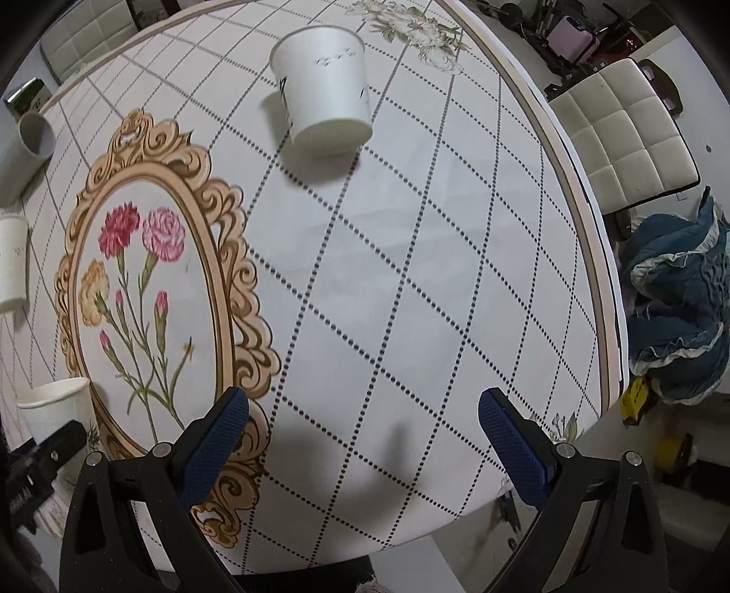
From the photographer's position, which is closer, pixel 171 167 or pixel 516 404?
pixel 171 167

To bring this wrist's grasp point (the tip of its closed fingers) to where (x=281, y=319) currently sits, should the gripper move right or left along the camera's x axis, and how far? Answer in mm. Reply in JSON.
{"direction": "left", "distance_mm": 53}

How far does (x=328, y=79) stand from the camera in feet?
0.424

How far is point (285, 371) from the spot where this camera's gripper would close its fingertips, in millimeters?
69

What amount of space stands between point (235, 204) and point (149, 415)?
171 mm

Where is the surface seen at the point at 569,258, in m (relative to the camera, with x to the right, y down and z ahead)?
(0.205, -0.050, 0.220)

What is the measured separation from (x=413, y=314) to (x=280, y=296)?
0.090m

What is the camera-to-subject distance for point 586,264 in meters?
0.225

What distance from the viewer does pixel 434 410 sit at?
19.1cm

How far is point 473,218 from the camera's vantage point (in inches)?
7.96

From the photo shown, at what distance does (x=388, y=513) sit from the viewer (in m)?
0.183

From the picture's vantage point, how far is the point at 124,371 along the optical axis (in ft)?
0.507

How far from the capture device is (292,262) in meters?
0.179

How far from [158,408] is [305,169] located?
208 millimetres

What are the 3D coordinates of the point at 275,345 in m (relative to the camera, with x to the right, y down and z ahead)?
(-0.056, 0.024, 0.176)

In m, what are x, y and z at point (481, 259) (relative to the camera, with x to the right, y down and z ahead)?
(0.092, -0.038, 0.202)

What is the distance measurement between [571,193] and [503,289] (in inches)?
6.52

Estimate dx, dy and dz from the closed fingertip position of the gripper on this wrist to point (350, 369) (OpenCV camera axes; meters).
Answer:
(-0.009, 0.004, 0.054)

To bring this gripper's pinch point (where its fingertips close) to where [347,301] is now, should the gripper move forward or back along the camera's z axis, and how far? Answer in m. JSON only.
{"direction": "forward", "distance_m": 0.055}

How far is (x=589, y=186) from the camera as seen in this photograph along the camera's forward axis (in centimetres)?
23.4

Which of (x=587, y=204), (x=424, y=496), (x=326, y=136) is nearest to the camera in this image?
(x=326, y=136)

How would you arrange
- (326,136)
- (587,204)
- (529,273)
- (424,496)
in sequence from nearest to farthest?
(326,136)
(424,496)
(529,273)
(587,204)

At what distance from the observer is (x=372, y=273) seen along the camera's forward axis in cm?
18.8

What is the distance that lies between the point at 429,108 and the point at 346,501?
1.107 feet

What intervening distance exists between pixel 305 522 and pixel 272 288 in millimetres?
183

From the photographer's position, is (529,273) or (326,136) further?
(529,273)

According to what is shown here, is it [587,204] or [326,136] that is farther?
[587,204]
